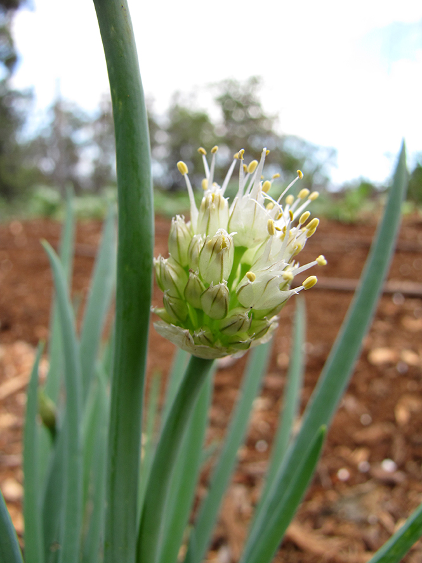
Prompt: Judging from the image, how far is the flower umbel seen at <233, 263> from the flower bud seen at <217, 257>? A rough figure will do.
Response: 6 millimetres.

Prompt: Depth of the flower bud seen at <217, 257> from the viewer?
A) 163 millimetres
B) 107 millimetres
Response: B

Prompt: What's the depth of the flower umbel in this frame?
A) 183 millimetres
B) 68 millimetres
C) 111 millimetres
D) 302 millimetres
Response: C

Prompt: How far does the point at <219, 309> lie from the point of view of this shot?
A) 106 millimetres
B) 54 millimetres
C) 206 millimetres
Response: A

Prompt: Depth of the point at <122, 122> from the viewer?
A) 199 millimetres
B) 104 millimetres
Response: B

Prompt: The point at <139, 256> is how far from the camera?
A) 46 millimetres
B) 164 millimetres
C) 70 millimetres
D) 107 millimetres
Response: D

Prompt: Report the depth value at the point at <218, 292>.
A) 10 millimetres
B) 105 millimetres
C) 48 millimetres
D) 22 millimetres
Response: B

